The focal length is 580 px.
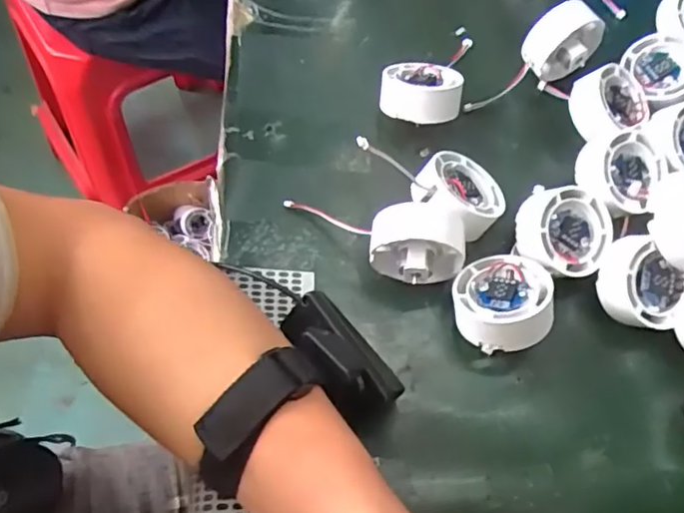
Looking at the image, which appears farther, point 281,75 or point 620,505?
point 281,75

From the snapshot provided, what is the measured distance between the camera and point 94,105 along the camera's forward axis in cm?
91.3

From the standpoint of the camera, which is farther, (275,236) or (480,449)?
(275,236)

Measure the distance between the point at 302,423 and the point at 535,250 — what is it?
0.18 metres

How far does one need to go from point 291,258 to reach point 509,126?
0.703 ft

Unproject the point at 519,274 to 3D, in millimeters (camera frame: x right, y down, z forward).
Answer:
(103, 11, 337)

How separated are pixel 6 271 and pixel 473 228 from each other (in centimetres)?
24.5

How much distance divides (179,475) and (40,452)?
0.11 metres

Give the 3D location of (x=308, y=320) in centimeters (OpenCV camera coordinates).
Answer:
(-1.8, 3.4, 30.6)

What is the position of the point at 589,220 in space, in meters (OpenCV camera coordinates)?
(0.153, -0.022, 0.358)

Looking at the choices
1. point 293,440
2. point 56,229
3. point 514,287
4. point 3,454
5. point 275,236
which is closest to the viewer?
point 293,440

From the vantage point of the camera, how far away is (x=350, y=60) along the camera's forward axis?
0.45 m

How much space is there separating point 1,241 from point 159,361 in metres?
0.09

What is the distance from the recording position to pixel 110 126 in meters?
0.95

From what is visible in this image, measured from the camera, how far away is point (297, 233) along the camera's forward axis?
372 millimetres

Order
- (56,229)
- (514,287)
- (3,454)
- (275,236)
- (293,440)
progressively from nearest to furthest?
(293,440) → (56,229) → (514,287) → (275,236) → (3,454)

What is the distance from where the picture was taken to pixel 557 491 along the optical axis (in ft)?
0.99

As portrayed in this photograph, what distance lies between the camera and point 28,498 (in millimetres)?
429

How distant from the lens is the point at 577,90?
1.341 feet

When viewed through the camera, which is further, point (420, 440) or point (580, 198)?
point (580, 198)

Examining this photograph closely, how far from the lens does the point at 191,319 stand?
0.881 feet

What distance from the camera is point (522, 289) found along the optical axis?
327 mm

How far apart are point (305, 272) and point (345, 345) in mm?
75
